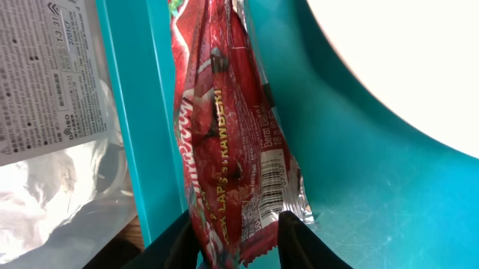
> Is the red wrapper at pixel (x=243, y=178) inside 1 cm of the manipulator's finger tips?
nope
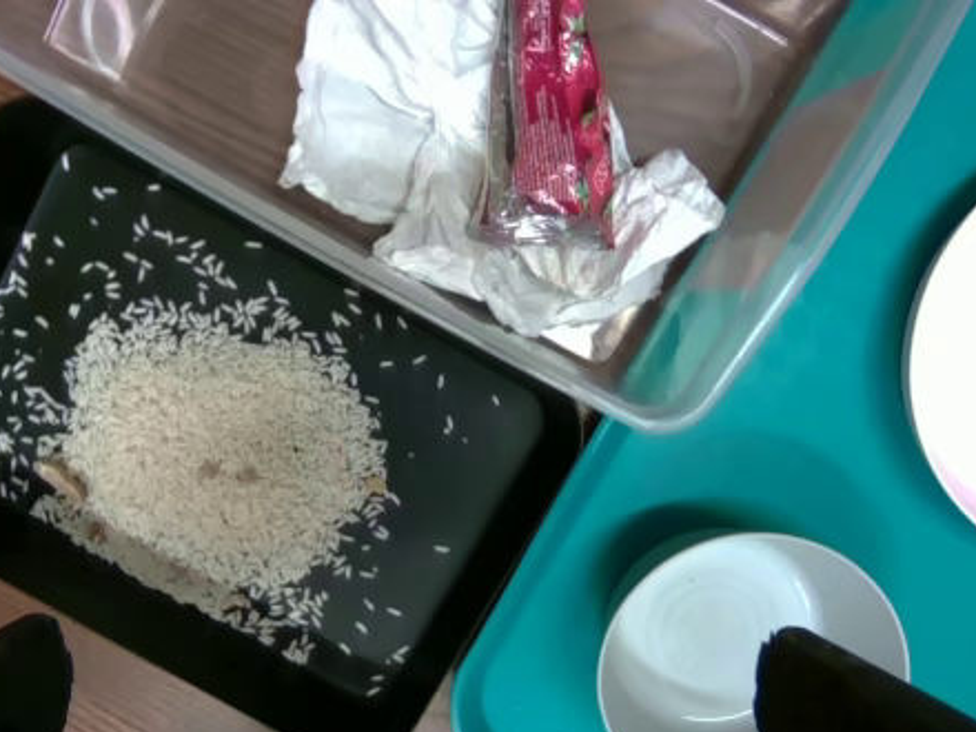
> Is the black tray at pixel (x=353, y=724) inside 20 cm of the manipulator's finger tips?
nope
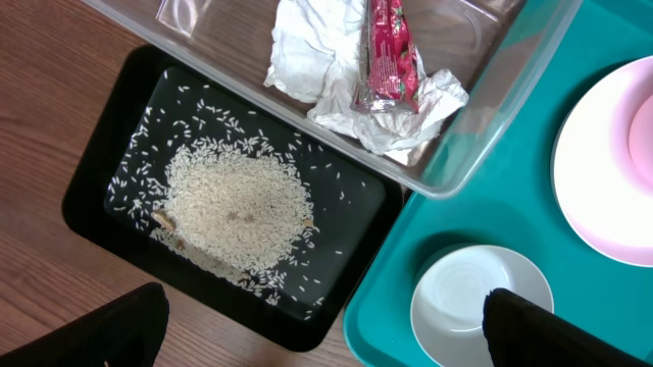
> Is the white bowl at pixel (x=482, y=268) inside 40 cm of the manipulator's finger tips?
yep
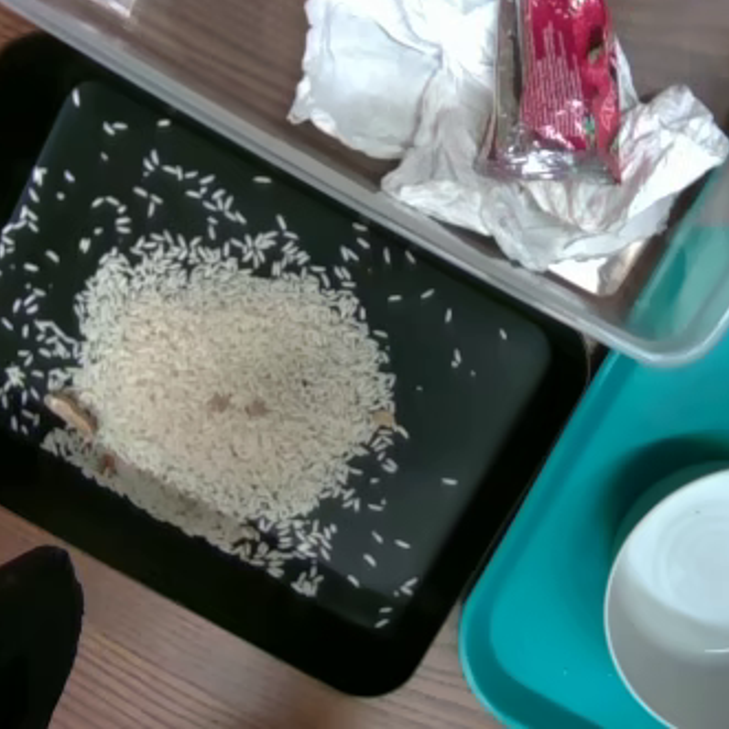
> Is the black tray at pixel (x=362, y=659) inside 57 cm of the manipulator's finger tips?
yep
